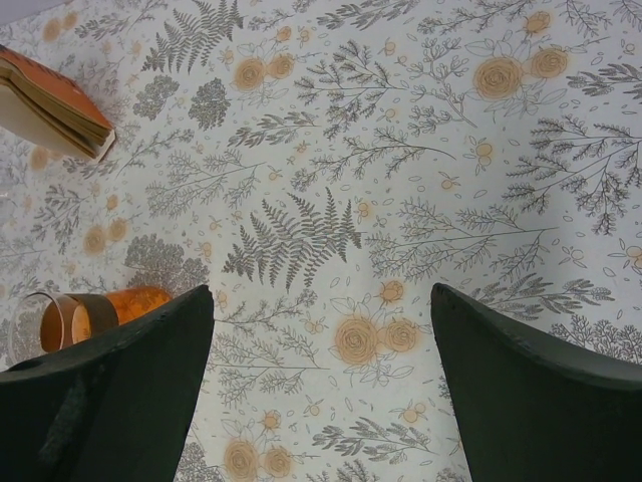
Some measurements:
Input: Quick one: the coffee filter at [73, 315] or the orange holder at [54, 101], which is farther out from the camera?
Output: The orange holder, it's more distant.
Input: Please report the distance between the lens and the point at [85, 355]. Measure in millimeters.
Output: Close to 81 mm.
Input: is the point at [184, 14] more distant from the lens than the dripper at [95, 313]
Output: yep
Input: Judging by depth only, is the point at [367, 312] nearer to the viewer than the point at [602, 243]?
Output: nope
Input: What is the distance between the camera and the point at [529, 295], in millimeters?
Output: Maybe 313 mm.
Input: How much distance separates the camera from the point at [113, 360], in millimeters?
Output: Close to 80 mm.
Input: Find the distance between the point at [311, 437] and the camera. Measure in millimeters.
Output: Looks like 365 mm.
